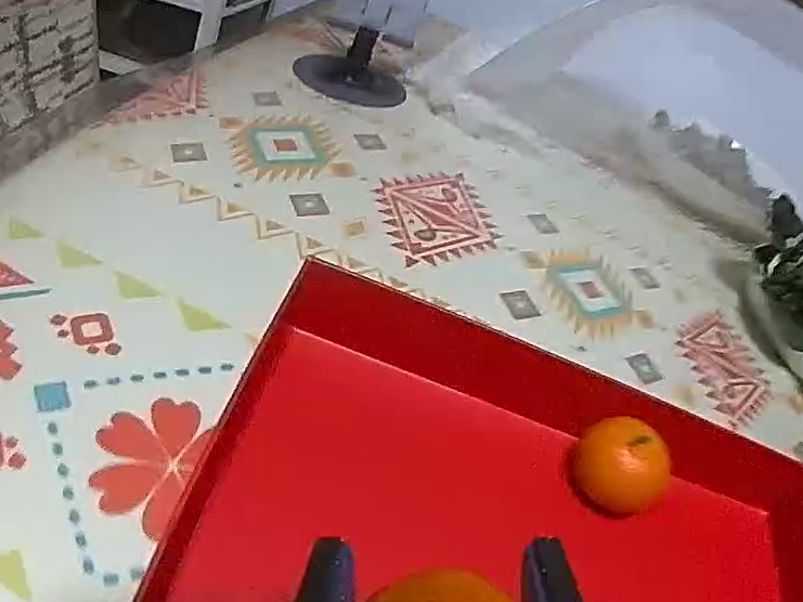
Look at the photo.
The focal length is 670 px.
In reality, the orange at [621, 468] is 37mm wide.
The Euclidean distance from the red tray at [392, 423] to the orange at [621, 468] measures 82mm.
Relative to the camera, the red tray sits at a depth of 235mm.
